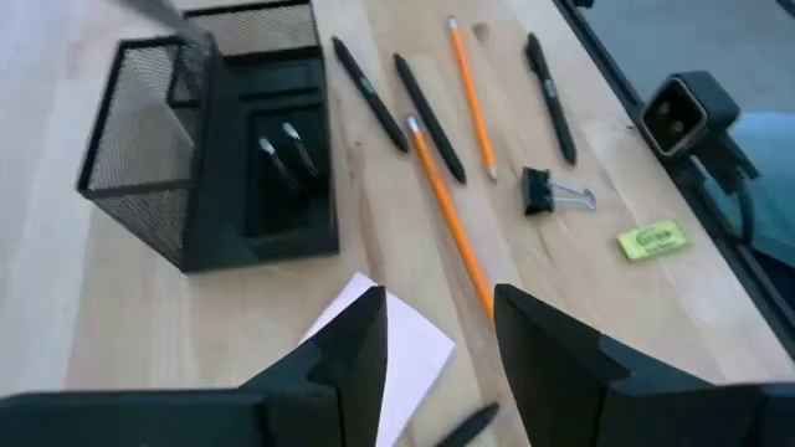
If the camera image were accidentally flipped horizontally twice, which side of the gripper would the black binder clip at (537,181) be on, left or right? right
Suppose a hand presses on the camera-view right side of the black binder clip and shoves it sideways; will the black binder clip go away from the gripper or toward the gripper? toward the gripper
